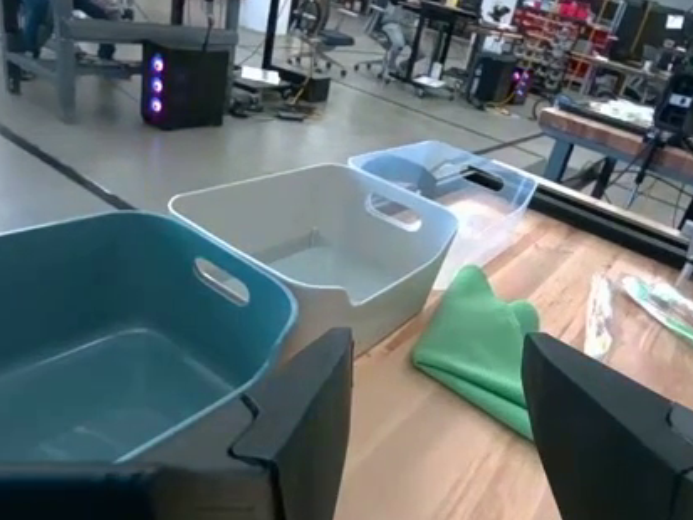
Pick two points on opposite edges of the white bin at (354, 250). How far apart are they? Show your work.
Physical size ≈ 15.5 cm
Edges: (280, 173), (400, 325)
Size in pixels = √((400 - 280)² + (325 - 173)²) = 194 px
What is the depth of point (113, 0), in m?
3.408
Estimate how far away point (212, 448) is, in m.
0.062
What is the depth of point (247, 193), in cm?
40.7
